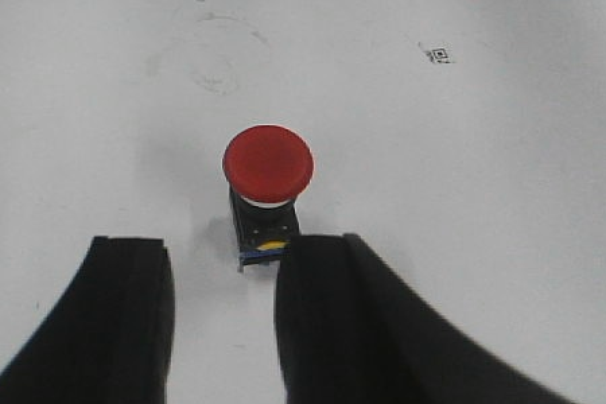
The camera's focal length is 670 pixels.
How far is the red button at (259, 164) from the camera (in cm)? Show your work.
True size ≈ 3.8 cm
Edge pixels: (224, 164), (313, 164)
Size in the image = 313 - 224 = 89 px
Distance from the camera = focal length × true size / size in the image = 670 × 3.8 / 89 = 28.6 cm
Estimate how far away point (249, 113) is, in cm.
39.2
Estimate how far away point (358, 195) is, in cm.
36.1
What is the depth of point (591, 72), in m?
0.420
